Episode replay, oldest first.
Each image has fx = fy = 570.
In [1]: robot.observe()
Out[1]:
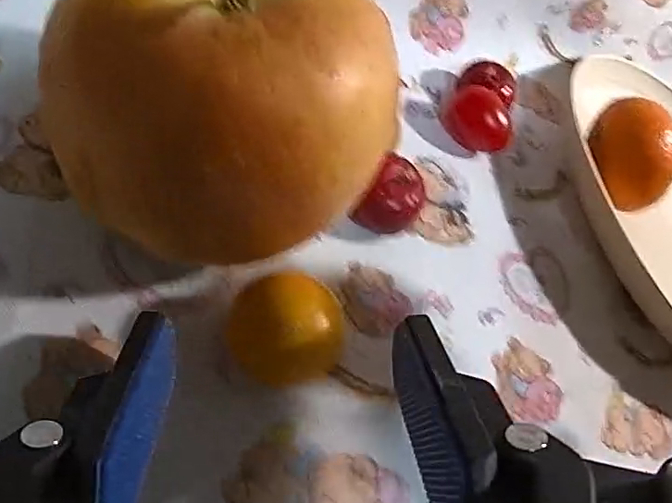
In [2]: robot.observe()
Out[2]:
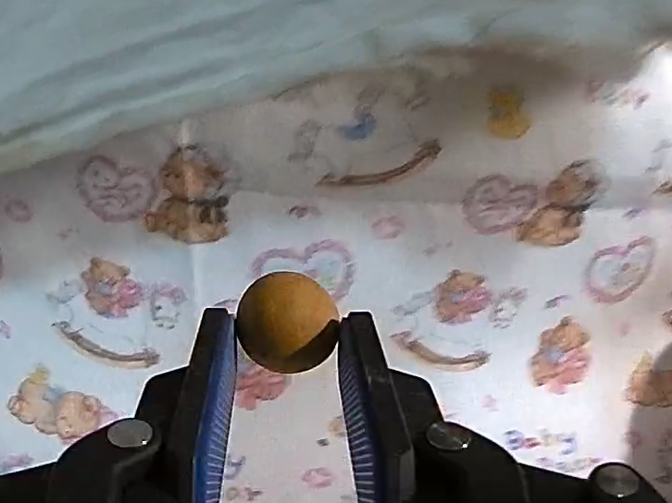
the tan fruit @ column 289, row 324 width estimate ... 22 mm
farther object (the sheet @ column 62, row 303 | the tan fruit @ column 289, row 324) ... the sheet
